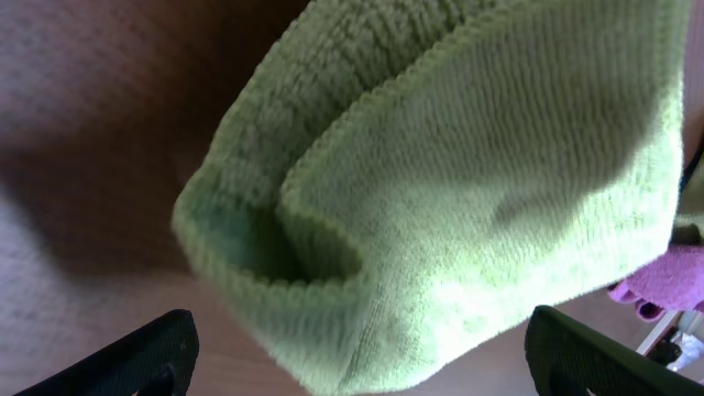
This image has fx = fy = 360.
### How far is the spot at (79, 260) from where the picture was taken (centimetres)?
Around 8.9 centimetres.

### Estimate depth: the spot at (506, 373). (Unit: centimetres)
Looks like 34.8 centimetres.

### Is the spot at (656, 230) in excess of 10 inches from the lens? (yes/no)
No

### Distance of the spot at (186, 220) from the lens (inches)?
Approximately 2.5 inches.

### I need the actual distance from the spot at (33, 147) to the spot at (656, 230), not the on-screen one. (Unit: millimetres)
It comes to 167 millimetres.

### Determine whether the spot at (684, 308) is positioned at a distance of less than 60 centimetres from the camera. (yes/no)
Yes

